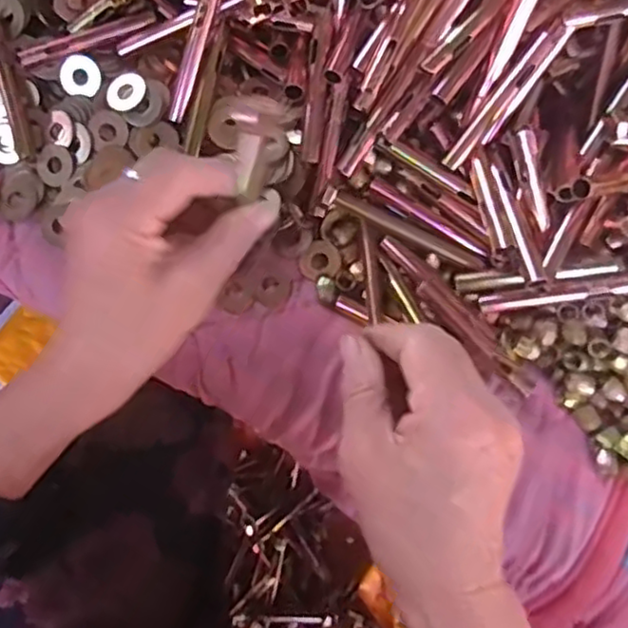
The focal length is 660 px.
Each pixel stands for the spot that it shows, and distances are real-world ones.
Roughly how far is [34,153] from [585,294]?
0.324 meters

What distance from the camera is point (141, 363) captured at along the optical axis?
29.1 cm

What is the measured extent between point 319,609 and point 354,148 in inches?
23.15

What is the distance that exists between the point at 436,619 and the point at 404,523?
0.039 m

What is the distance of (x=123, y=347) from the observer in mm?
283

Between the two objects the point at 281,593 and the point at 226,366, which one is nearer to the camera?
the point at 226,366

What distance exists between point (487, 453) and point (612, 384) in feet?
0.515

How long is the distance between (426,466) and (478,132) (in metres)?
0.192

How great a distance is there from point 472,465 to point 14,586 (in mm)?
297

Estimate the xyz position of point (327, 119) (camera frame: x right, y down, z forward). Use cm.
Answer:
(0.6, -11.3, 38.0)

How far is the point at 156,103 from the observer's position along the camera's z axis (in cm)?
37.3

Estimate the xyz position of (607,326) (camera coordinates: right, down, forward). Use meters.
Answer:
(0.161, 0.005, 0.399)

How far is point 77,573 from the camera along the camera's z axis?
15.34 inches

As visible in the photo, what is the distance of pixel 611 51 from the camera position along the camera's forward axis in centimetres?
40.1

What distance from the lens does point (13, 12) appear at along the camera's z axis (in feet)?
1.184

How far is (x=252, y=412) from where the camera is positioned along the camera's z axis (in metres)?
0.385

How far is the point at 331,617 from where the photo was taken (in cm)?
78.1

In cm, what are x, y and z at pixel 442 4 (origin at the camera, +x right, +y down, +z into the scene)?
(6.7, -16.8, 36.0)

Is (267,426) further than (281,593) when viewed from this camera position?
No

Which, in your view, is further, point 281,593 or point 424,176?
point 281,593

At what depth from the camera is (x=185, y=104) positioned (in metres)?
0.372
